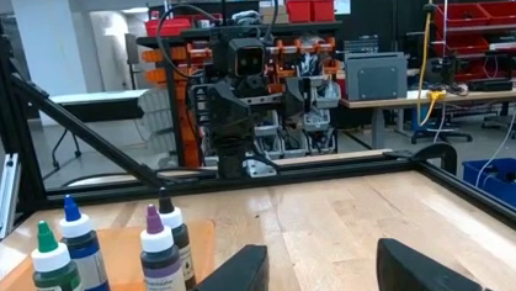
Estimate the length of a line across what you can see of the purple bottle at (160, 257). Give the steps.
True span ≈ 3.3 cm
Endpoints: (142, 261), (178, 254)
Apparent span = √((178 - 142)² + (261 - 254)²) = 37 px
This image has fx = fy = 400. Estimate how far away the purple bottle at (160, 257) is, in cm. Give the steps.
Depth = focal length · true span / apparent span = 400 · 3.3 / 37 = 35.7 cm
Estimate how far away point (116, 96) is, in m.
3.613
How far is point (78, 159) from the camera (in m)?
3.565
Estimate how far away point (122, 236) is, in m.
0.428
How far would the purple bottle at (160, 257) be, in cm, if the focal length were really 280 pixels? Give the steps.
Depth = focal length · true span / apparent span = 280 · 3.3 / 37 = 25.0 cm
